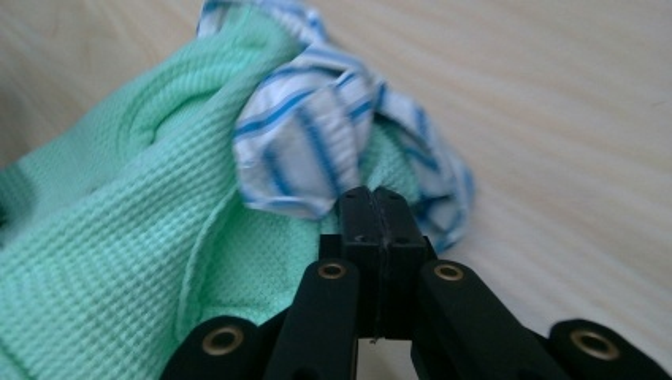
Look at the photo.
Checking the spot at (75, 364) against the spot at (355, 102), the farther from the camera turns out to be the spot at (355, 102).
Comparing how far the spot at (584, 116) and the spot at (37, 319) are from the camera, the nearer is the spot at (37, 319).
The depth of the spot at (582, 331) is 5 centimeters.
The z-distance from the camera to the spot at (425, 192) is 11 centimeters.
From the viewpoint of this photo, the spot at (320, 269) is 7 centimeters away.
